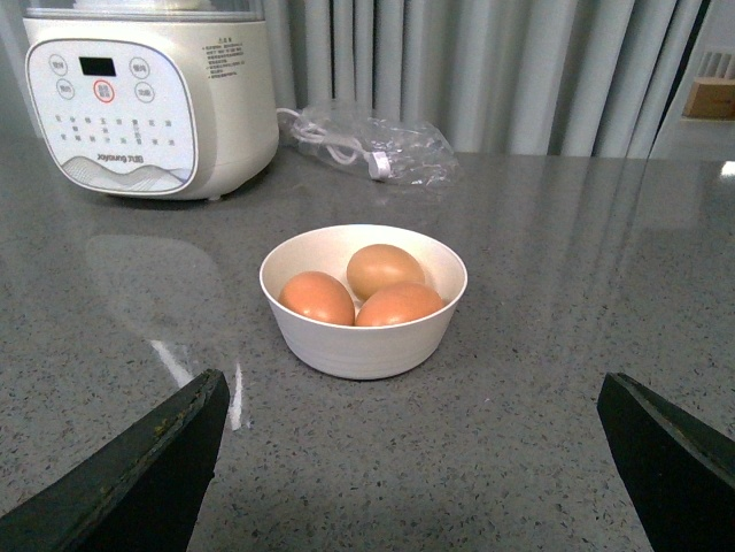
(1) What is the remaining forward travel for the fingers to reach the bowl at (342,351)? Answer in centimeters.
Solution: 10.8
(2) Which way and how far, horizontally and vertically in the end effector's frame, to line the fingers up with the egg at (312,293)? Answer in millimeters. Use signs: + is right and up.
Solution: [-39, -63]
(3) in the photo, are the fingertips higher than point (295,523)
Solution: yes
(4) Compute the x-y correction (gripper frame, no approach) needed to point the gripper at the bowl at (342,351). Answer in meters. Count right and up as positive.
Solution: [-0.021, -0.078]
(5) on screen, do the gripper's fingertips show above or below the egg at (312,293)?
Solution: below
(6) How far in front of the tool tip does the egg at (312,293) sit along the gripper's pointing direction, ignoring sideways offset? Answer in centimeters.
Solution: 14.0
